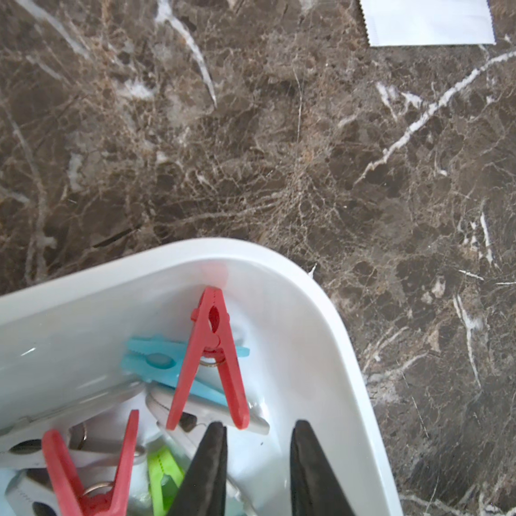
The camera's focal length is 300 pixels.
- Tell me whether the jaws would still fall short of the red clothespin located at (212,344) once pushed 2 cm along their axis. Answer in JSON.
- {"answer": true}
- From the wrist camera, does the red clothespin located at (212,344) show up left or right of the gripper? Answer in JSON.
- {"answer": "left"}
